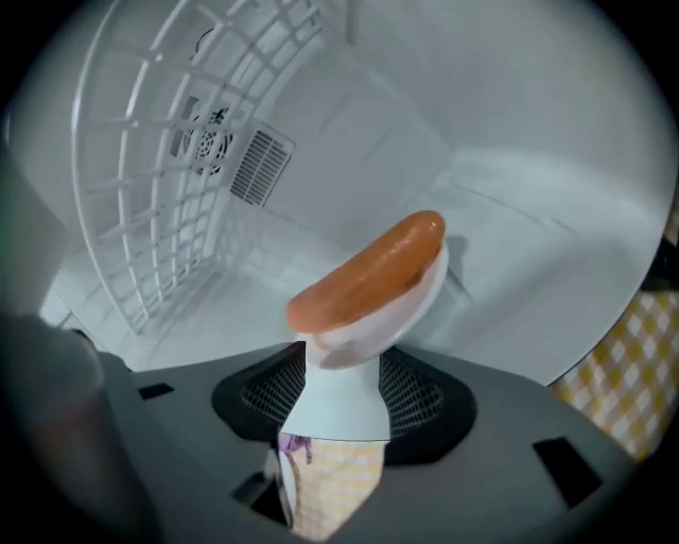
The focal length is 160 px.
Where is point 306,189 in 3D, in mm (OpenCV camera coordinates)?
(-39, -90, 169)

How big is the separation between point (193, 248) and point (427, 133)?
347 mm

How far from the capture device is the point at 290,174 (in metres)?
0.16

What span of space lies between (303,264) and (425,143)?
20.8 cm

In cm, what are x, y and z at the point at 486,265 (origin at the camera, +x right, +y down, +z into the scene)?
(7.9, -0.2, 7.0)

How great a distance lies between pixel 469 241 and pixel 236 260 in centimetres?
28.4

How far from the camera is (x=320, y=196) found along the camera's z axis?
17.1cm

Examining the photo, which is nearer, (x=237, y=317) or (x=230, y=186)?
(x=230, y=186)

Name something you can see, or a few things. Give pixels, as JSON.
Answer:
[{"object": "white plate", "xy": [413, 301]}]

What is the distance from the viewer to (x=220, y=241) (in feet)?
0.70

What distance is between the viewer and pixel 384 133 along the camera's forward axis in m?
0.13

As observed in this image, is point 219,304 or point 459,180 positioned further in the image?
point 219,304

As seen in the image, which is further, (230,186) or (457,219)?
(230,186)

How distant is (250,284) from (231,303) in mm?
42

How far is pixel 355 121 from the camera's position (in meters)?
0.12

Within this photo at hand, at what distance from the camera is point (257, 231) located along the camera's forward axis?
0.20 m

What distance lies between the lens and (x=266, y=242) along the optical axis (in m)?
0.21

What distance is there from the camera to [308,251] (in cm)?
21.4
